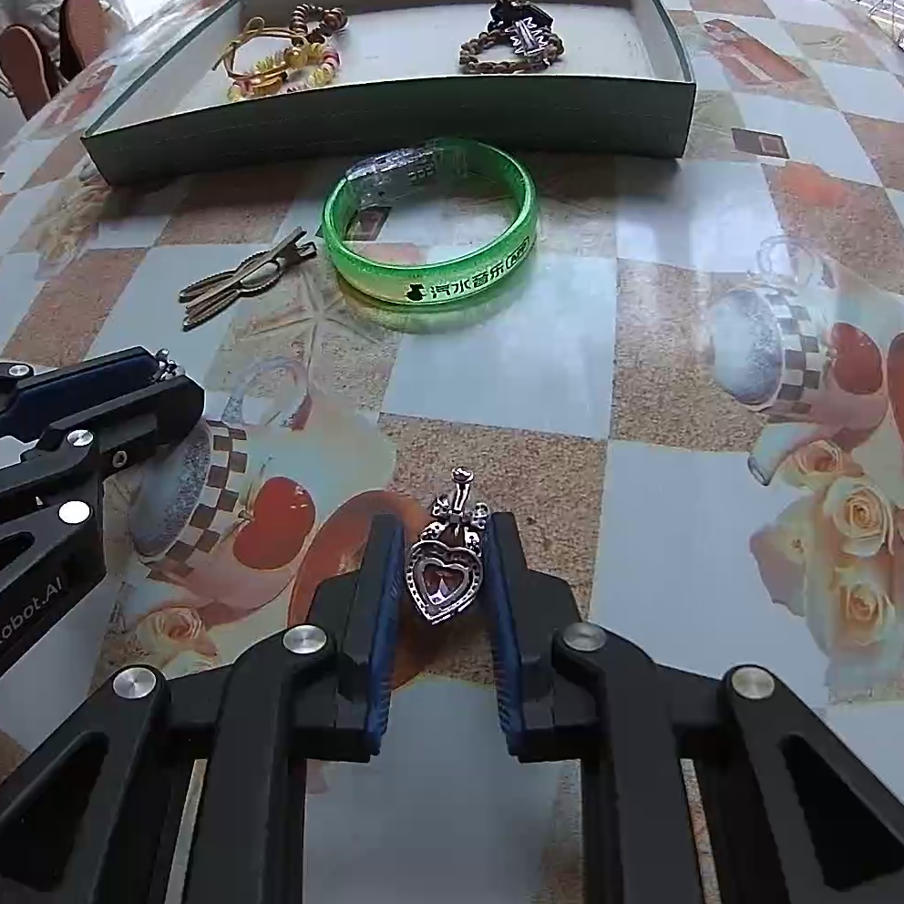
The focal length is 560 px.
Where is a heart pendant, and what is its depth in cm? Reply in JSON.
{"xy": [441, 577], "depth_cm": 12.3}
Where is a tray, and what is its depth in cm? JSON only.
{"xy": [623, 92], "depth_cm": 17.6}
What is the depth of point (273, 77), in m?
0.269
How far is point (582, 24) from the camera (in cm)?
27.5
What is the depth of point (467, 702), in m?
0.112
